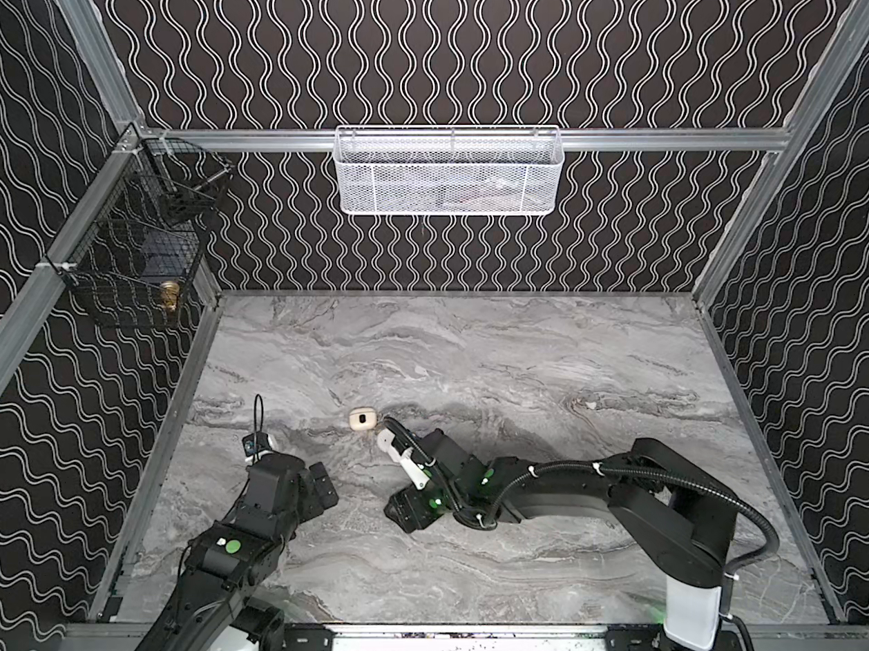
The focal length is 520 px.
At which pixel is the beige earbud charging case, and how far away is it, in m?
(360, 420), 0.992 m
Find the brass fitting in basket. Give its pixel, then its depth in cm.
(170, 288), 83.3 cm
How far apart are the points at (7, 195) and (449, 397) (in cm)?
75.7
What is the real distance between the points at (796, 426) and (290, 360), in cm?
98.7
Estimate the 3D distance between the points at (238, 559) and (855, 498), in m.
0.911
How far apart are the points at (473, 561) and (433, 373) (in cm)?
38.5
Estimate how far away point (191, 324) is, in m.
1.199
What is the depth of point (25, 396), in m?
0.693
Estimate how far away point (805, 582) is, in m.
0.831
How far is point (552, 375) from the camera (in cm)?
108.6
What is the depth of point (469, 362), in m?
1.103
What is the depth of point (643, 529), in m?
0.485
